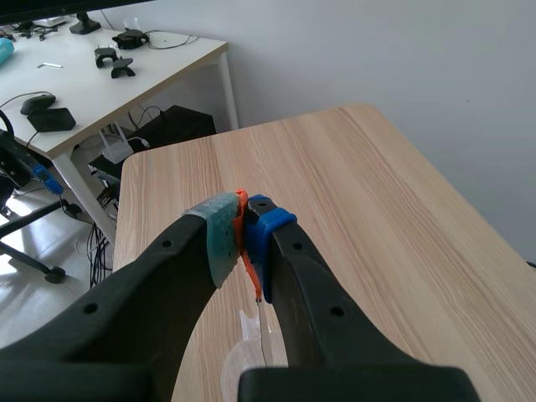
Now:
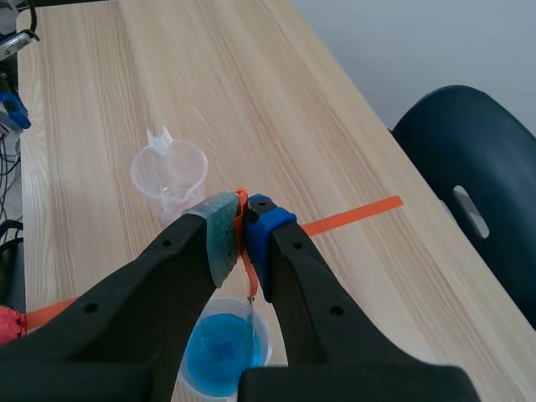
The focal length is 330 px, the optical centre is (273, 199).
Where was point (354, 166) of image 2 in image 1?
[507, 342]
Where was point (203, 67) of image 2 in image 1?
[296, 204]
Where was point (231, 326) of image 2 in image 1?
out of view
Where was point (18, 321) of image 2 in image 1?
out of view
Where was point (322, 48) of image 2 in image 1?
[431, 171]
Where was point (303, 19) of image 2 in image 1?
[402, 137]
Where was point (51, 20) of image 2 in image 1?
[151, 162]
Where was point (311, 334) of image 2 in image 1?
on the gripper
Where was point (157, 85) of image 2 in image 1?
hidden
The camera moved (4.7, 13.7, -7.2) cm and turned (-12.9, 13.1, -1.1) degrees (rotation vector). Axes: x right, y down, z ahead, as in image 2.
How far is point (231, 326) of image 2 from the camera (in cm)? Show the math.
In image 1: out of view, so can't triangulate
Estimated depth ≈ 37.5 cm
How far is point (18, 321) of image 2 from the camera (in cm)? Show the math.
In image 1: out of view, so can't triangulate
Estimated depth ≈ 37.5 cm
